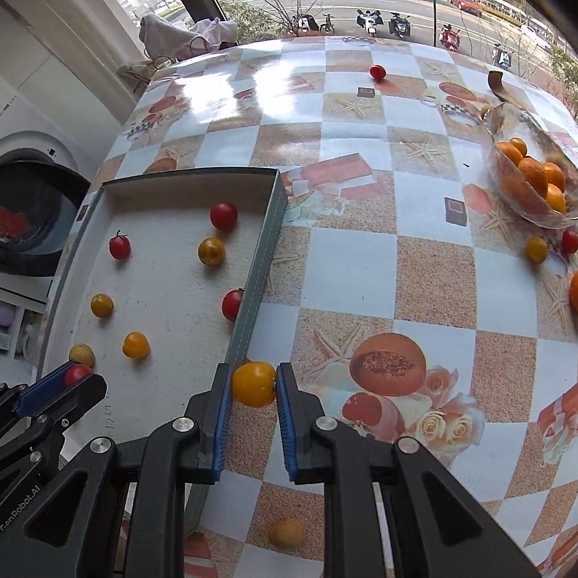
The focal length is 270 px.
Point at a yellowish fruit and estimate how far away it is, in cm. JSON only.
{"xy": [286, 532], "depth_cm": 13.1}
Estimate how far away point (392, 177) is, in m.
0.19
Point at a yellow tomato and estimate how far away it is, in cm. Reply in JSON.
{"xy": [254, 383], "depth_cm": 11.2}
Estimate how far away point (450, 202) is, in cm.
16.9
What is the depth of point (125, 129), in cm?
34.8
